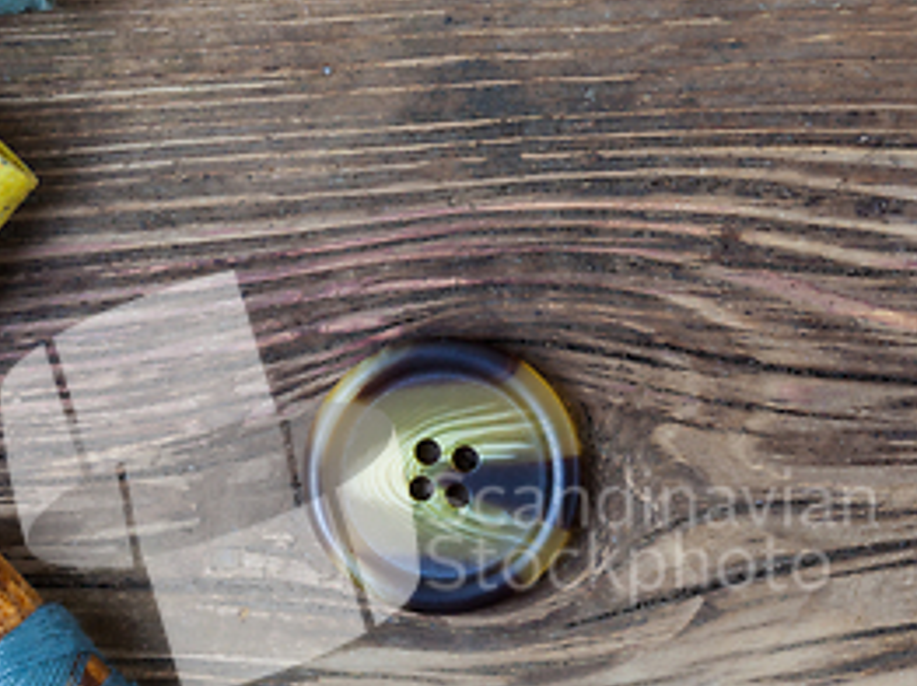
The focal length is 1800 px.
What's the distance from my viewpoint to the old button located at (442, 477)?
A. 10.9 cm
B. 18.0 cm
B
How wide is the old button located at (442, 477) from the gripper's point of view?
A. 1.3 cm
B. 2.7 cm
B
